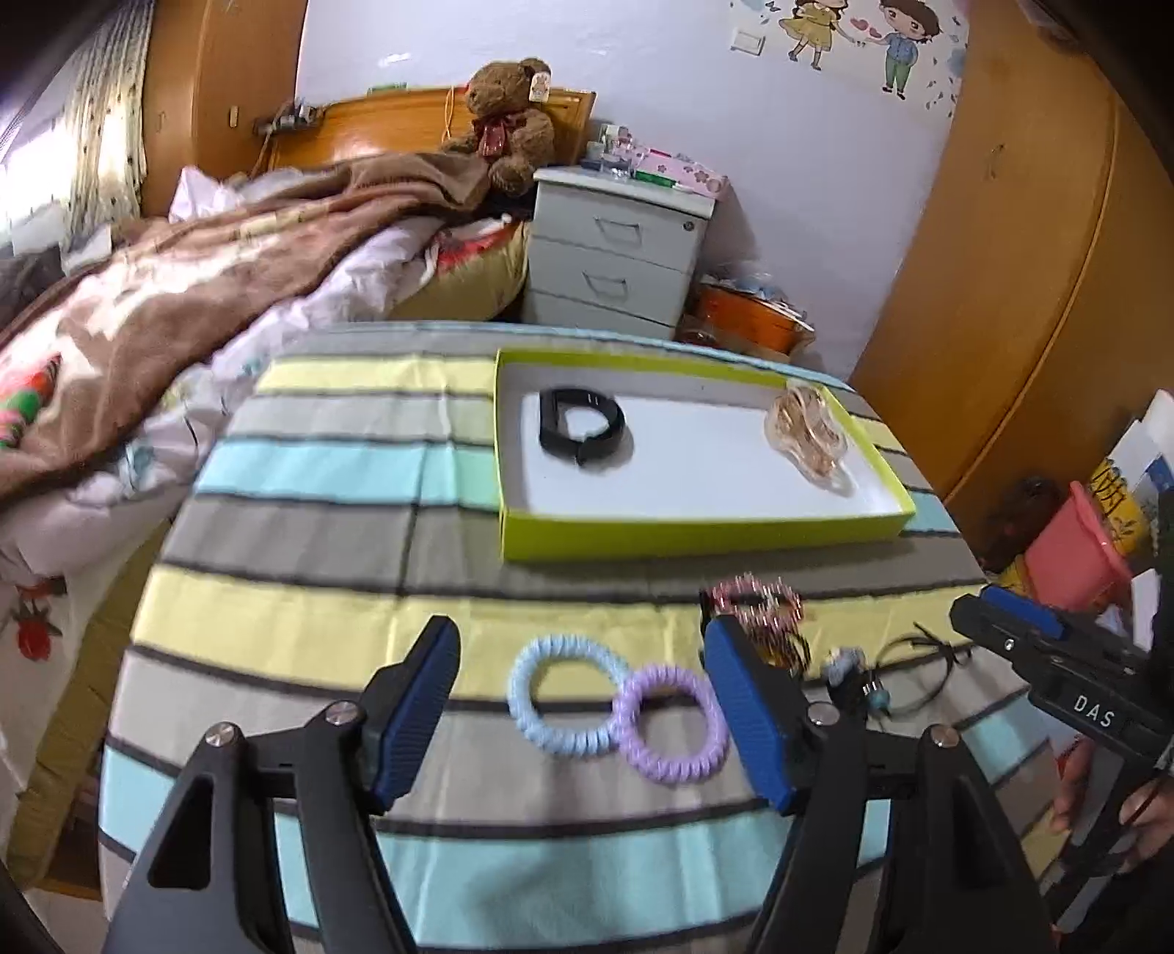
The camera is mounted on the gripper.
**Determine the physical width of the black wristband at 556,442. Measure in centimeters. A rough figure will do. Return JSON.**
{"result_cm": 5}

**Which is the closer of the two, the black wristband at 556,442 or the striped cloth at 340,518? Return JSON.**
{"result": "striped cloth"}

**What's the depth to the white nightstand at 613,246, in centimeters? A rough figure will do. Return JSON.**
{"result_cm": 89}

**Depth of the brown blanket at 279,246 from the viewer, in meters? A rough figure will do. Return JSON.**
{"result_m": 0.64}

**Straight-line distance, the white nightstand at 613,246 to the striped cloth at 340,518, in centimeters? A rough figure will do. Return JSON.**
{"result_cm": 92}

